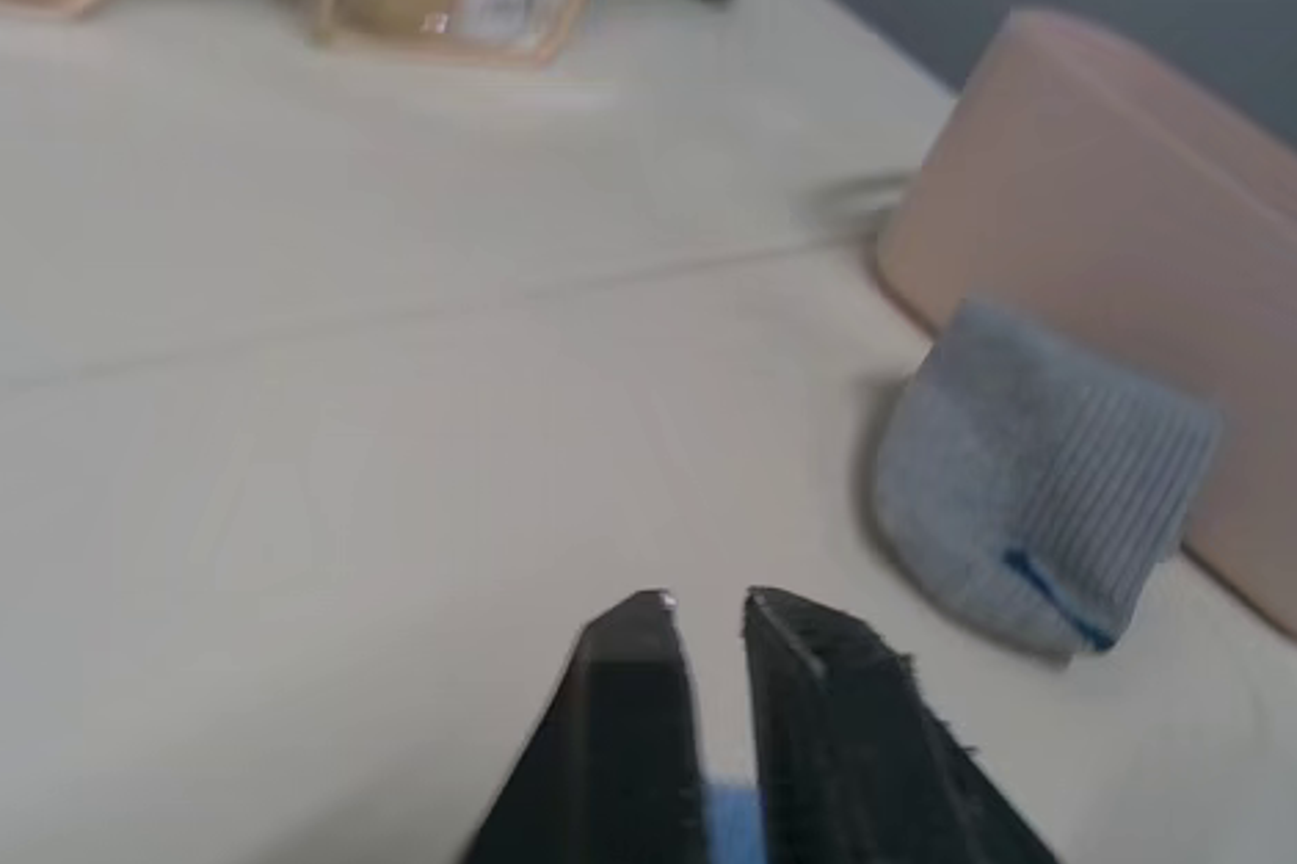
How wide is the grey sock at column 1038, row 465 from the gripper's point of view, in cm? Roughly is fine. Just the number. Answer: 8
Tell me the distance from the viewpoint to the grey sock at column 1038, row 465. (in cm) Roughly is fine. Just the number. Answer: 30
